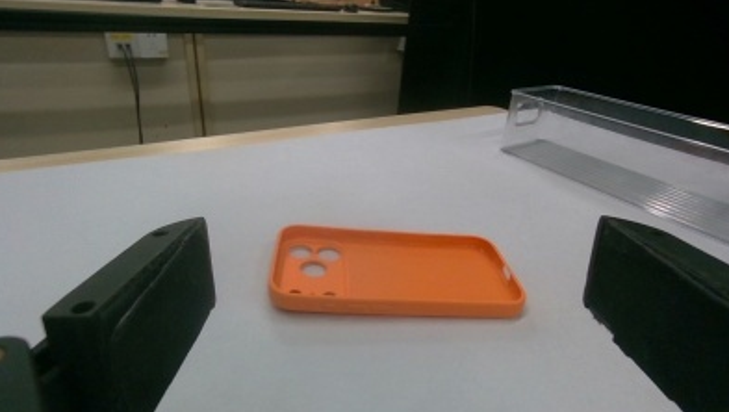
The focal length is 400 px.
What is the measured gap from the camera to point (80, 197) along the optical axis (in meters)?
0.318

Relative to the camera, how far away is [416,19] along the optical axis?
4.651 feet

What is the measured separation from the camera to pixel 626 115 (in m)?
0.460

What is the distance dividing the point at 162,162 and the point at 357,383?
30.1 cm

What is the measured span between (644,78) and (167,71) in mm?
1366

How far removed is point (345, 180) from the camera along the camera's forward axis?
1.269ft

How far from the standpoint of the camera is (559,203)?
15.15 inches

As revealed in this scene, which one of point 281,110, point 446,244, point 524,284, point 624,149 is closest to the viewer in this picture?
point 524,284

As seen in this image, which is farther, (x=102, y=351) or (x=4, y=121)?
(x=4, y=121)

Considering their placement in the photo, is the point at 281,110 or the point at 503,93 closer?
the point at 503,93

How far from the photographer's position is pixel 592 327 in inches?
9.34

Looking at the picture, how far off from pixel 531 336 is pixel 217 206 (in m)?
0.245

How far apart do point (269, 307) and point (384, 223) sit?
0.125 metres

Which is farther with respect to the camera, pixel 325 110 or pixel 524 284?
pixel 325 110

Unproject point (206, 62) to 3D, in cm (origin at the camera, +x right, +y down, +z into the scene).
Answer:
(-55.5, -50.5, 140.1)

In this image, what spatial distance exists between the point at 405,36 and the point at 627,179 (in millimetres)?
1195

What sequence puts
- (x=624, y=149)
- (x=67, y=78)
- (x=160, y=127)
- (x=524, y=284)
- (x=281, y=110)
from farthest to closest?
1. (x=281, y=110)
2. (x=160, y=127)
3. (x=67, y=78)
4. (x=624, y=149)
5. (x=524, y=284)

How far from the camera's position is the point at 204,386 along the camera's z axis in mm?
183

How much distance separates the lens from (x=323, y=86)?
1.716 meters

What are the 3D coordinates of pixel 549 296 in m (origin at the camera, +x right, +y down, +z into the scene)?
(0.119, 0.058, 0.260)

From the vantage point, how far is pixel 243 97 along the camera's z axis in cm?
153.3

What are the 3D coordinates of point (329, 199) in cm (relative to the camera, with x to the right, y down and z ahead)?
(-3.1, -0.6, 35.2)

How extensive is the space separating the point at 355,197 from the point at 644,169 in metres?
0.269
